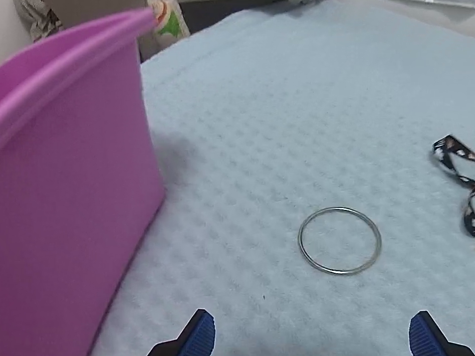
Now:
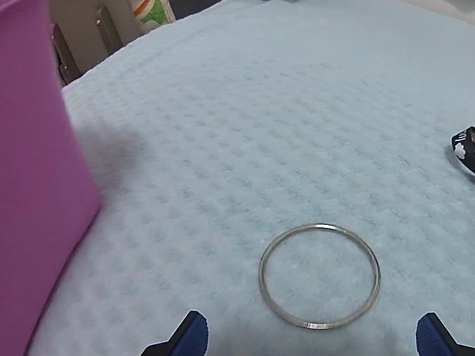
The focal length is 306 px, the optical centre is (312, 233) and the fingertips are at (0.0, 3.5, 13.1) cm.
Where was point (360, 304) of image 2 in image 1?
[368, 259]
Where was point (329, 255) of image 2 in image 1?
[345, 227]
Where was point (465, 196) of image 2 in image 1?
[443, 188]
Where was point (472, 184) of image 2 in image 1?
[448, 179]
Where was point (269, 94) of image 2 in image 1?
[289, 110]
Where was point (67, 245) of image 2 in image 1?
[141, 226]
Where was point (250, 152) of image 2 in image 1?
[282, 156]
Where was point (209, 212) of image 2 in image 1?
[257, 199]
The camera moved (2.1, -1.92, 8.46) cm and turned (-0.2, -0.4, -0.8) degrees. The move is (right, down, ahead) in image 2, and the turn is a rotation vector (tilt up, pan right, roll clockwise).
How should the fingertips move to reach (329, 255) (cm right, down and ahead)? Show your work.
In image 1: (345, 227)
Lens distortion: small
With the camera's turn undone = (345, 227) rotated by (0.2, 0.4, 0.8) degrees = (347, 226)
Shift in y = 226 - 255 = -29 px
Pixels from centre = 226 - 233 = -7 px
Depth = (focal length * move down - pixels from centre * move ahead) / shift = (306 * (-1.92) - (-7) * 8.46) / (-29) = (-587.52 - (-59.22)) / (-29) = -528.3 / (-29) = 18.2 cm
Right of the camera = (x - centre x) * depth / focal length = (329 - 312) * 18.2 / 306 = 1.0 cm
Down from the camera = (y - centre y) * depth / focal length = (255 - 233) * 18.2 / 306 = 1.3 cm
From the fingertips = (right, down, depth) - fingertips = (1.0, 1.3, 18.2) - (0.0, 3.5, 13.1) = (1.0, -2.2, 5.1) cm
Between the fingers? no
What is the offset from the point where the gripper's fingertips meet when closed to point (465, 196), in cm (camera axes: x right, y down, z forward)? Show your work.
In image 1: (443, 188)
Lens distortion: too large to triangulate
Depth by eye ~ 22.7 cm
Right of the camera ~ 12.5 cm
Down from the camera ~ -3.0 cm
From the fingertips = (right, down, depth) - fingertips = (12.5, -3.0, 22.7) - (0.0, 3.5, 13.1) = (12.5, -6.5, 9.6) cm
Between the fingers? no
